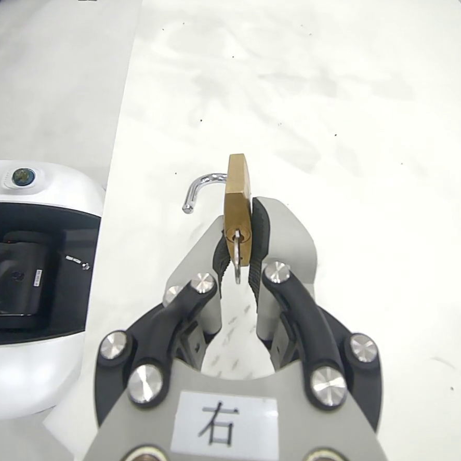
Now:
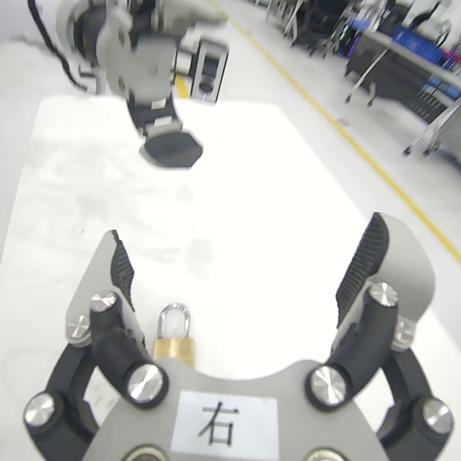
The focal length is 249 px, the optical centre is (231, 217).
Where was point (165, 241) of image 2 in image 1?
[301, 142]
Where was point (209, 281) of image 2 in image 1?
[356, 202]
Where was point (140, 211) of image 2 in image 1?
[269, 102]
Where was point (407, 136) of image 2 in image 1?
out of view
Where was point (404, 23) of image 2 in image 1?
out of view
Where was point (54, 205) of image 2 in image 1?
[168, 84]
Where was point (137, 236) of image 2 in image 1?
[265, 131]
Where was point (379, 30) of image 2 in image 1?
out of view
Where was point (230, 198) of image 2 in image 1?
[387, 100]
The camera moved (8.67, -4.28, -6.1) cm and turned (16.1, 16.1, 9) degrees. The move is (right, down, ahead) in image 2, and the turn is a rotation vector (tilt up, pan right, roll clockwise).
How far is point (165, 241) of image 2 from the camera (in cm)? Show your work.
Match in image 1: (301, 142)
Lens distortion: small
With the camera's turn undone = (301, 142) rotated by (-16.1, -16.1, -9) degrees = (221, 212)
Disparity in x = 221 - 165 = 56 px
Pixels from centre = 221 - 231 = -10 px
Depth = (focal length * move right - pixels from centre * move ahead) / disparity = (249 * 8.67 - (-10) * (-6.1)) / 56 = (2158.83 - 61) / 56 = 2097.83 / 56 = 37.5 cm
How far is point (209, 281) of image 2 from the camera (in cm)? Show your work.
Match in image 1: (356, 202)
Lens distortion: small
With the camera's turn undone = (356, 202) rotated by (-16.1, -16.1, -9) degrees = (280, 258)
Disparity in x = 280 - 209 = 71 px
Pixels from centre = 280 - 231 = 49 px
Depth = (focal length * move right - pixels from centre * move ahead) / disparity = (249 * 8.67 - 49 * (-6.1)) / 71 = (2158.83 - (-298.9)) / 71 = 2457.73 / 71 = 34.6 cm
